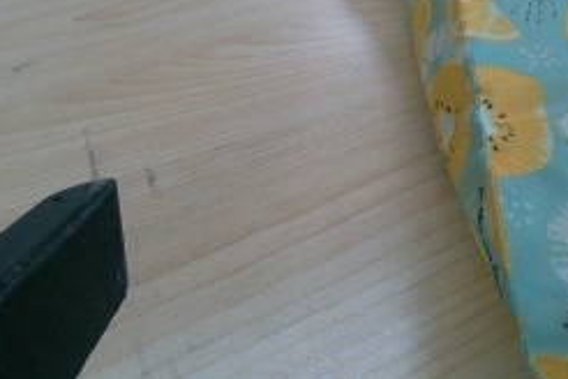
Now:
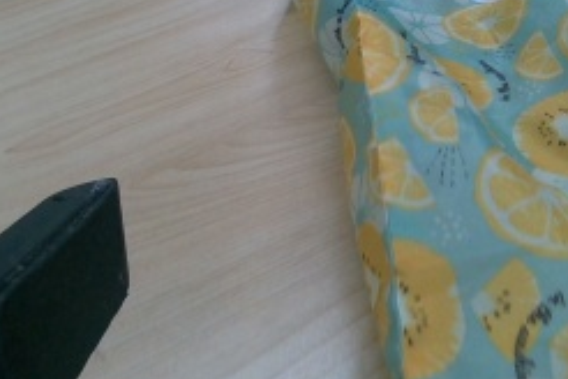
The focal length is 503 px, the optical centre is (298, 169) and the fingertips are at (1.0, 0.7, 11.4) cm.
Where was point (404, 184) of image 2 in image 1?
[488, 22]
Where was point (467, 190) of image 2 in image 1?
[556, 26]
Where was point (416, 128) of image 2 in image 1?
out of view
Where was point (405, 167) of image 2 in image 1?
[488, 8]
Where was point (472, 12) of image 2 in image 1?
out of view
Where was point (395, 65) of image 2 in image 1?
out of view
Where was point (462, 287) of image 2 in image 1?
[550, 109]
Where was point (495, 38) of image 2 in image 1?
out of view
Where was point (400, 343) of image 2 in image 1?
[485, 147]
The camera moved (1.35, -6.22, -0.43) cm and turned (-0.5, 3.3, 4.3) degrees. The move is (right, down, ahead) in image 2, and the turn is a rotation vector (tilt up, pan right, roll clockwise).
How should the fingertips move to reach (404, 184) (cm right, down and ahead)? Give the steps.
In image 1: (488, 22)
Lens distortion: small
Corrected for the turn = (488, 22) rotated by (0.5, -3.3, -4.3) degrees = (445, 8)
Parallax in y = 8 - 184 = -176 px
Pixels from centre = 8 - 169 = -161 px
Depth = (focal length · move down - pixels from centre · move ahead) / parallax = (503 · (-6.22) - (-161) · (-0.43)) / (-176) = (-3128.66 - 69.23) / (-176) = -3197.89 / (-176) = 18.2 cm
Right of the camera = (x - centre x) · depth / focal length = (404 - 298) · 18.2 / 503 = 3.8 cm
Down from the camera = (y - centre y) · depth / focal length = (184 - 169) · 18.2 / 503 = 0.5 cm
From the fingertips = (right, down, depth) - fingertips = (3.8, 0.5, 18.2) - (1.0, 0.7, 11.4) = (2.8, -0.2, 6.8) cm
Between the fingers? no
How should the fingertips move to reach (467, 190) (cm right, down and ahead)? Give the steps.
In image 1: (556, 26)
Lens distortion: small
Corrected for the turn = (556, 26) rotated by (0.5, -3.3, -4.3) degrees = (510, 8)
Parallax in y = 8 - 190 = -182 px
Pixels from centre = 8 - 169 = -161 px
Depth = (focal length · move down - pixels from centre · move ahead) / parallax = (503 · (-6.22) - (-161) · (-0.43)) / (-182) = (-3128.66 - 69.23) / (-182) = -3197.89 / (-182) = 17.6 cm
Right of the camera = (x - centre x) · depth / focal length = (467 - 298) · 17.6 / 503 = 5.9 cm
Down from the camera = (y - centre y) · depth / focal length = (190 - 169) · 17.6 / 503 = 0.7 cm
From the fingertips = (right, down, depth) - fingertips = (5.9, 0.7, 17.6) - (1.0, 0.7, 11.4) = (4.9, 0.0, 6.2) cm
Between the fingers? no
